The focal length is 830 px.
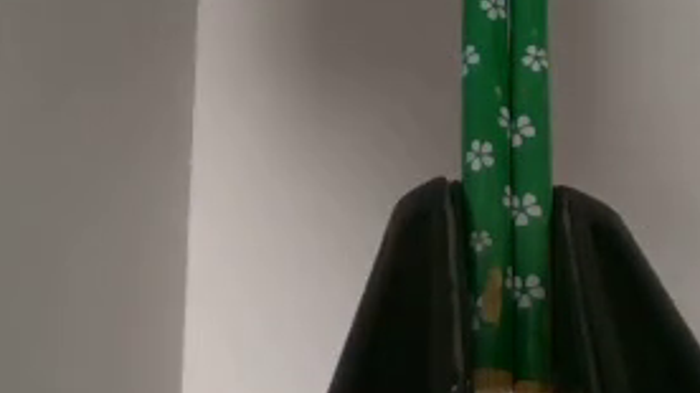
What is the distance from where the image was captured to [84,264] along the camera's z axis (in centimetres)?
19.6

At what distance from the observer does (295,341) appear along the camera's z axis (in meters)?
0.24

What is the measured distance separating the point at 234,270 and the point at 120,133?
2.25 inches

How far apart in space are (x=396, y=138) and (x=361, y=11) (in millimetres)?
35

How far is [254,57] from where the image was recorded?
0.766 ft

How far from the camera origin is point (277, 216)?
23.7 cm

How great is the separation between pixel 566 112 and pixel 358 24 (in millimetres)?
60

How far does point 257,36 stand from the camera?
0.23 m

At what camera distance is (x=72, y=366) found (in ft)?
0.64

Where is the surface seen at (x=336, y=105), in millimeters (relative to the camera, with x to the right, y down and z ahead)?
(-3, -25, 227)

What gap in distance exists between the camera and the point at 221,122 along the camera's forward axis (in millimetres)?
240

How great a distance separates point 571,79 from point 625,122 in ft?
0.06

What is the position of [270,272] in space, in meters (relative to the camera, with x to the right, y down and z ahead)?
(-0.022, 0.022, 0.240)

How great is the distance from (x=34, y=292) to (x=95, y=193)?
29 mm

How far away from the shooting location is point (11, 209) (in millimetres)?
168

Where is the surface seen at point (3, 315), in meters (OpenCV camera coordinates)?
(-0.067, 0.023, 0.167)

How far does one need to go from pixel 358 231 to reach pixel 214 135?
1.99 inches

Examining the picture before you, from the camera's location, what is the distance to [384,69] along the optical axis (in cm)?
22.2
